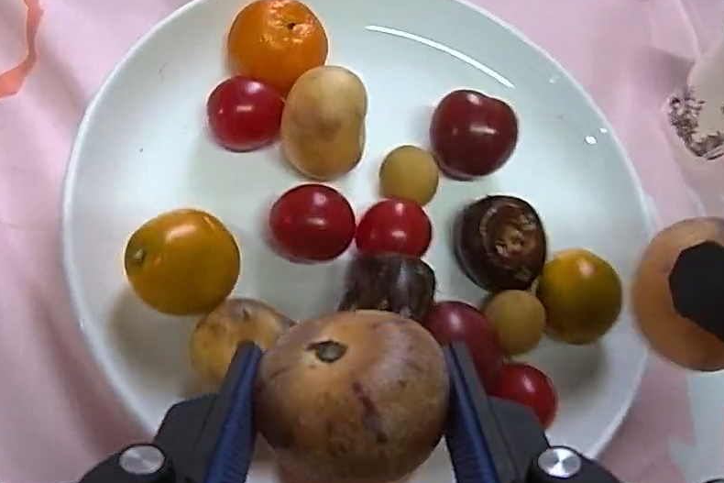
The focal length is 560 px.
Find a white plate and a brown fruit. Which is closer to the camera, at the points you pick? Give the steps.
White plate: at (587, 144), depth ≈ 27.1 cm
Brown fruit: at (354, 410), depth ≈ 9.7 cm
Compare the depths: 9.7 < 27.1
Closer to the camera: brown fruit
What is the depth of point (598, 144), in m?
0.269
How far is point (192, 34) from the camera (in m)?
0.236
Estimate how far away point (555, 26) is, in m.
0.328
